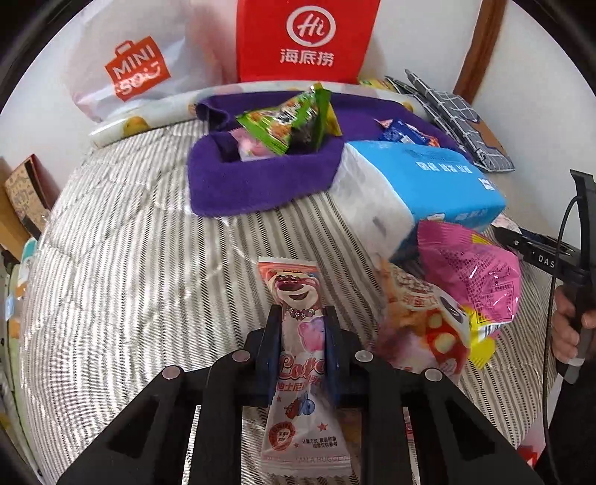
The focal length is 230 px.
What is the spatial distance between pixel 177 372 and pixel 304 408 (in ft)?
0.17

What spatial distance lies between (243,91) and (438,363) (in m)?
0.37

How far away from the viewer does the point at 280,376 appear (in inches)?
3.48

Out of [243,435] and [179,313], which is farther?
[179,313]

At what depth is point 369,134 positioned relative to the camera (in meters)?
0.28

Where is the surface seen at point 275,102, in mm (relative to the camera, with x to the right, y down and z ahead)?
(-39, -223, 285)

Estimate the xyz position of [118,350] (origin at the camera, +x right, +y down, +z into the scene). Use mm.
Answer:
(-117, 62, 101)

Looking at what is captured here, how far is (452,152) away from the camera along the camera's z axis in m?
0.18

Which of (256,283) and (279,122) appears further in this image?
(279,122)

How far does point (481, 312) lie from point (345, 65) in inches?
17.27

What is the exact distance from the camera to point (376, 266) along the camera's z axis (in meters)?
0.16

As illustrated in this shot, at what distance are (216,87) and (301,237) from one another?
11.00 inches

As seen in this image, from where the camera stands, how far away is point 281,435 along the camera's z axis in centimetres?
7.0

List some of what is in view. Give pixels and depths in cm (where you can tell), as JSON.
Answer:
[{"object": "pink snack bag", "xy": [469, 276], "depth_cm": 10.1}, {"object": "purple towel", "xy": [261, 179], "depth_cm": 15.8}, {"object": "blue tissue pack", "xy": [421, 187], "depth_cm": 12.8}, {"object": "red paper bag", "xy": [306, 37]}, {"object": "long pink bear-print snack packet", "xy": [300, 336], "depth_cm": 10.3}, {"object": "white plastic bag", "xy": [138, 67]}]

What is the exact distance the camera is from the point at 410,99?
1.221ft

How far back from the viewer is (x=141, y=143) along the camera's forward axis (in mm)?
235

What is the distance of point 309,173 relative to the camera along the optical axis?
0.17 meters

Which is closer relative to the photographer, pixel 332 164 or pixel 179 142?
pixel 332 164
